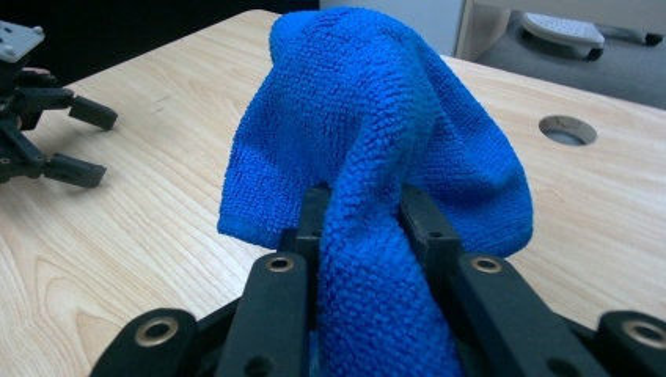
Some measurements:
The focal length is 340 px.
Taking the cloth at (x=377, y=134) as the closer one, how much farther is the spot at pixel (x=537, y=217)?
Estimated 17.2 cm.
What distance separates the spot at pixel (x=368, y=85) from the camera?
9.0 cm.
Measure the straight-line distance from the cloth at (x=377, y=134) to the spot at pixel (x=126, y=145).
About 35.5 cm, straight-line.
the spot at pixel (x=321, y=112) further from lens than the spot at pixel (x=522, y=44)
no
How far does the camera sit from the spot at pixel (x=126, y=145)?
35.7 cm.
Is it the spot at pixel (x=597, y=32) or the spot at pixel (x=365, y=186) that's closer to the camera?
The spot at pixel (x=365, y=186) is in front.
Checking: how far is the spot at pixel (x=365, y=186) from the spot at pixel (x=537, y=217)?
Looks like 23.1 cm.
